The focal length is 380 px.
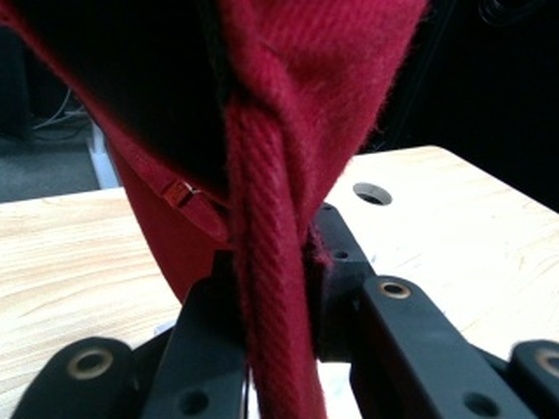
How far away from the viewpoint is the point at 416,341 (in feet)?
0.203

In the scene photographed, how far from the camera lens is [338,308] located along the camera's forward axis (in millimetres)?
80

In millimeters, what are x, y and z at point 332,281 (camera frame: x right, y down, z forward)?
(11, 15, 78)

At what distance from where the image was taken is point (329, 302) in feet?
0.260

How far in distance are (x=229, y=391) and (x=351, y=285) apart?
3.6 cm

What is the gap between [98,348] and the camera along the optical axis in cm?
5.9

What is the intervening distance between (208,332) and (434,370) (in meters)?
0.035

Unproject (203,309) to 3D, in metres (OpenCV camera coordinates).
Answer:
(-0.014, 0.019, 0.070)

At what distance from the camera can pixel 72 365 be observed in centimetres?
5.5

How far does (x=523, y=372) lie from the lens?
58mm

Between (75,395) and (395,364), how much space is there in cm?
4.7

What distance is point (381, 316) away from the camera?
0.223 ft

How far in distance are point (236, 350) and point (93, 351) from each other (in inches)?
0.90

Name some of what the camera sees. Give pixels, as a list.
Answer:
- tabletop (372,192)
- red cloth (273,288)
- red strap (177,192)

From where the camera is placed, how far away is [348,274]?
79 mm
